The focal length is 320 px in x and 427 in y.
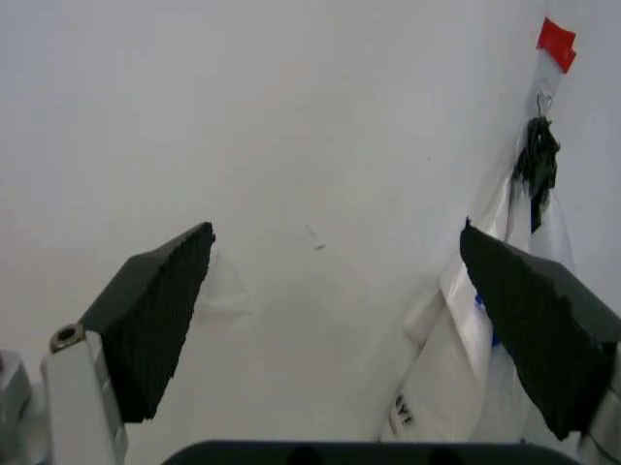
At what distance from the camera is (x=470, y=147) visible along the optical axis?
0.390 metres

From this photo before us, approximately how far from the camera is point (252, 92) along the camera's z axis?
319 millimetres

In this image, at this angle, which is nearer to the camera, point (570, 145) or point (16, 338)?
point (16, 338)

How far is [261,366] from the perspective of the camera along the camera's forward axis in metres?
0.399

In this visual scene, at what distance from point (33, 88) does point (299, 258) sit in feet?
0.917

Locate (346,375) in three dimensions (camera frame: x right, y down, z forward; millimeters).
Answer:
(54, 145, 432)

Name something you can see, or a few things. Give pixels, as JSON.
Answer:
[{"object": "bag", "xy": [466, 368]}]

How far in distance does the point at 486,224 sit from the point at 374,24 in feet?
0.770

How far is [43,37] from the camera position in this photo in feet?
0.882

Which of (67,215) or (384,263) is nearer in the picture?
(67,215)

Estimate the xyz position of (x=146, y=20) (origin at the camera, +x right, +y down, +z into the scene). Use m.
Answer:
(-0.147, -0.146, 0.283)

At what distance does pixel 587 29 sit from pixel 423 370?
0.379 m

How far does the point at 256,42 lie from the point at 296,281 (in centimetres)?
20.2

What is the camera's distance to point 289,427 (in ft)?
1.416

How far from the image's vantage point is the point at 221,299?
366 mm

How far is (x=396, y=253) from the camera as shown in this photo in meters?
0.404

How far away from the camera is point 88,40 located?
0.277 meters
